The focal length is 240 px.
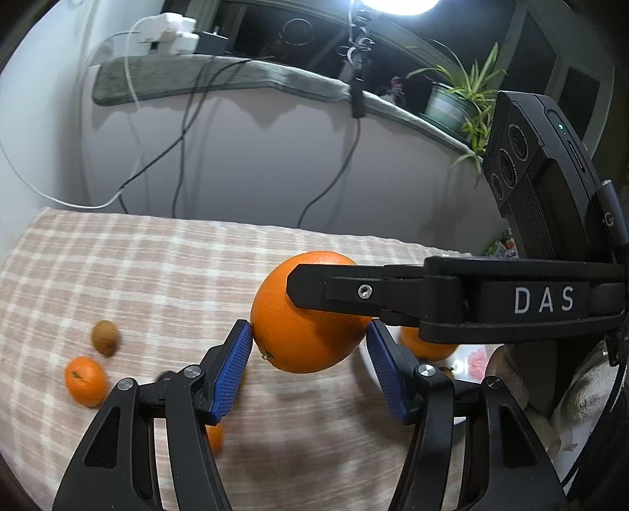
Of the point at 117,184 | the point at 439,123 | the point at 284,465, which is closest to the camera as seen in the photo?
the point at 284,465

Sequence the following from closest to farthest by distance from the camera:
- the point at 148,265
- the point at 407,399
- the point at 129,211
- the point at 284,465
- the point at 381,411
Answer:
1. the point at 407,399
2. the point at 284,465
3. the point at 381,411
4. the point at 148,265
5. the point at 129,211

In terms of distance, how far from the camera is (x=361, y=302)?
0.246 ft

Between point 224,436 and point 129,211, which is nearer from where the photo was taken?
point 224,436

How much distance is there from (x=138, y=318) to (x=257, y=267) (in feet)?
0.433

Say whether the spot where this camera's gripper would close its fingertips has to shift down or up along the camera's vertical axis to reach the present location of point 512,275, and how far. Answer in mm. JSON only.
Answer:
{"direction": "up", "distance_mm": 31}

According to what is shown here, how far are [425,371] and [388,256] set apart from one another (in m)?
0.284

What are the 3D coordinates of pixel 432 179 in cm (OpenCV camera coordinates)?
(27.4, -18.4, 47.0)

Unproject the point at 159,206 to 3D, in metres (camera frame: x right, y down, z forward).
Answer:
(-0.296, -0.106, 0.400)

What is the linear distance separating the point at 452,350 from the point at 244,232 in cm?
26.2

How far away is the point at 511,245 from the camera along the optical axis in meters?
0.619

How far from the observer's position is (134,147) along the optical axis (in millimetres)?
302

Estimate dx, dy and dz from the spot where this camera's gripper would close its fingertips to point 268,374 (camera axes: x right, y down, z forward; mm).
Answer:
(-33, 55, 45)

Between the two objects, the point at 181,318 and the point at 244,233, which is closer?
the point at 181,318

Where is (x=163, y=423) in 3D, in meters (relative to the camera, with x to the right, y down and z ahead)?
(-0.103, 0.114, 0.117)

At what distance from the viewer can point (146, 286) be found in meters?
0.186

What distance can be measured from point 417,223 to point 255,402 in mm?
554

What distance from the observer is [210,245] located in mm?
249

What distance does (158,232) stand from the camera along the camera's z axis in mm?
232

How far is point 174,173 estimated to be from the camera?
362 mm

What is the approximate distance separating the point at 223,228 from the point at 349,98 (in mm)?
274

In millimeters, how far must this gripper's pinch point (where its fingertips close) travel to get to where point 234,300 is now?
108

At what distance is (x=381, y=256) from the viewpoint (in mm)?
332

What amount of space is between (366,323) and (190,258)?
0.631 feet

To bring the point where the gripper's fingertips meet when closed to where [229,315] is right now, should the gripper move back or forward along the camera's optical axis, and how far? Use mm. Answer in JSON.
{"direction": "forward", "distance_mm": 70}

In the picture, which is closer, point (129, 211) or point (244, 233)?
point (244, 233)

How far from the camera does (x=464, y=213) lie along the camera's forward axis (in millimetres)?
567
